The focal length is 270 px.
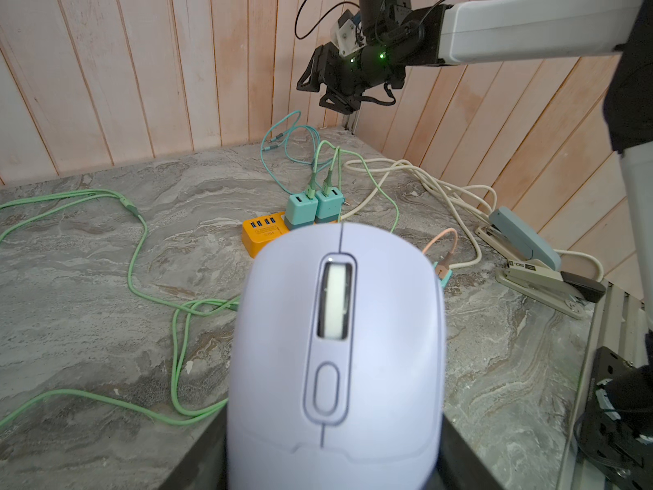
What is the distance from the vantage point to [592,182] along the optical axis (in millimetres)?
525

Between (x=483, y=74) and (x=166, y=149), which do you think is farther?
(x=483, y=74)

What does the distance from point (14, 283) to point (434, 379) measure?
17.16 inches

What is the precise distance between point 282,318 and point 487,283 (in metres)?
0.497

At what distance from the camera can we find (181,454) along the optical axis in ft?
0.757

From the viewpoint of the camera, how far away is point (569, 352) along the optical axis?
40.3 cm

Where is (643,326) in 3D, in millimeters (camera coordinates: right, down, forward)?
(555, 133, 474)

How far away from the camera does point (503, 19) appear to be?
0.977 feet

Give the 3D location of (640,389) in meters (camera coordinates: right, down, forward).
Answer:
(0.361, 0.155, 0.310)

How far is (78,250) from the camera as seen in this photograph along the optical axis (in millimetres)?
344

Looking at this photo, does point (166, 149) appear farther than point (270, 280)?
Yes

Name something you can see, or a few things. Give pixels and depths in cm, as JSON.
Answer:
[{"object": "mouse", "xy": [336, 360], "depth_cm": 5.9}]

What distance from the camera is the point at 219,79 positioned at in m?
0.540

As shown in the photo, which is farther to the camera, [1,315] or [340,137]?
[340,137]

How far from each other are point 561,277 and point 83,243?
0.700m

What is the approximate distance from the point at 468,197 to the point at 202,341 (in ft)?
2.021

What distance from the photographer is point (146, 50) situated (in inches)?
17.39

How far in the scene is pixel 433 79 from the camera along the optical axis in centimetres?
65.5
